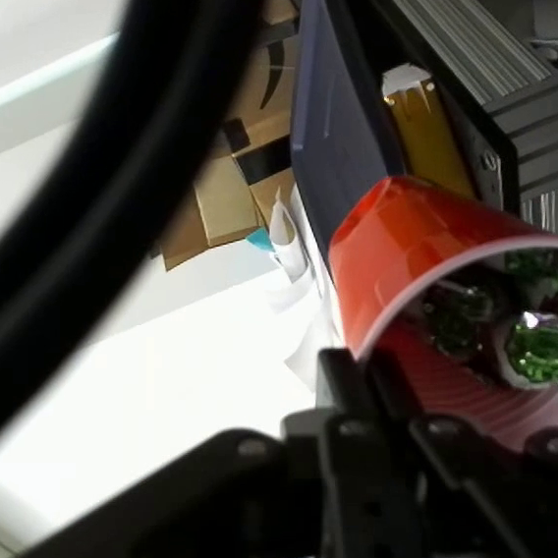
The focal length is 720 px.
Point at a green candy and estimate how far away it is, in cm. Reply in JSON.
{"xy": [542, 344], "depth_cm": 17.4}
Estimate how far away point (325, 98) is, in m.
0.825
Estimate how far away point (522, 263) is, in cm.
18.1
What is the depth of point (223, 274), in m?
1.806
